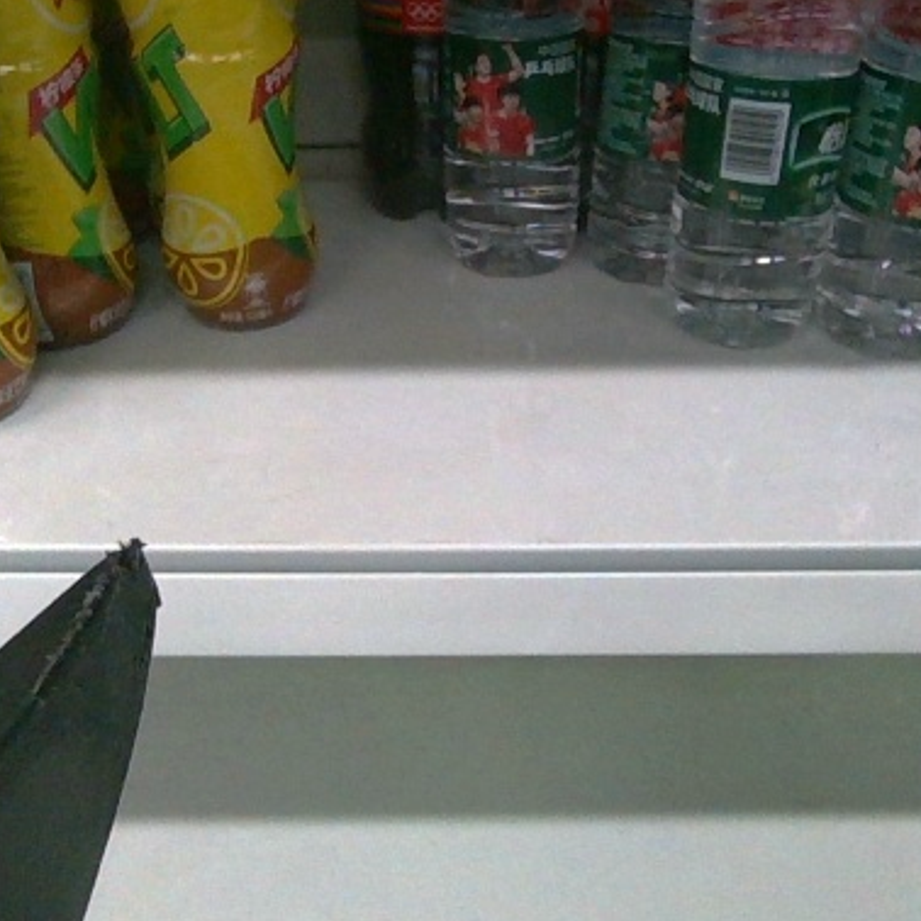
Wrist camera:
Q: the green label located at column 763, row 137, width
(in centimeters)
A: Something like 5.9 centimeters.
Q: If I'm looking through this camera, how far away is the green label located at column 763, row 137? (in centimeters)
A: 36.8 centimeters, roughly.
